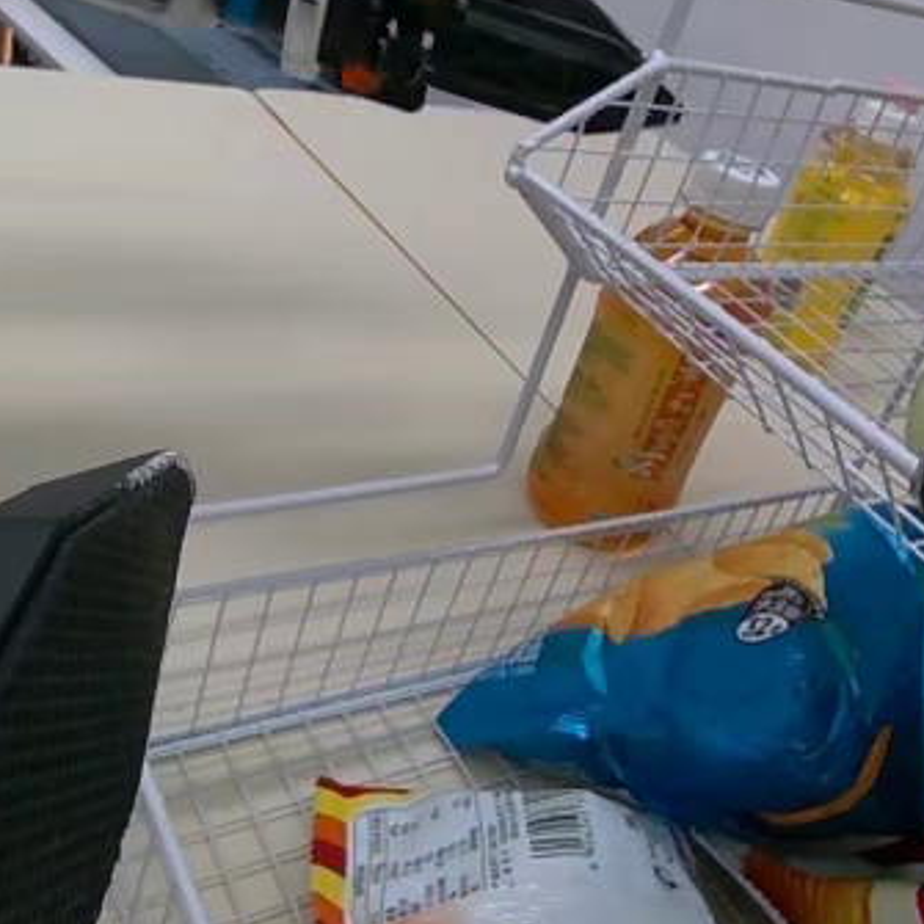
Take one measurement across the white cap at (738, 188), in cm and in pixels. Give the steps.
True size ~ 3.1 cm
Endpoints: (693, 168), (776, 205)
Size in pixels = sqrt((776 - 693)**2 + (205 - 168)**2) = 91 px
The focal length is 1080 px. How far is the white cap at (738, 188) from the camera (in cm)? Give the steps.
Distance = focal length * true size / size in pixels = 1080 * 3.1 / 91 = 36.8 cm
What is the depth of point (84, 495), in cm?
8.2
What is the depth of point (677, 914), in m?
0.24
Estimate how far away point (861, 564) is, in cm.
25.5
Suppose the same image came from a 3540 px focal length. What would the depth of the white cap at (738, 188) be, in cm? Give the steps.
Distance = focal length * true size / size in pixels = 3540 * 3.1 / 91 = 120.6 cm
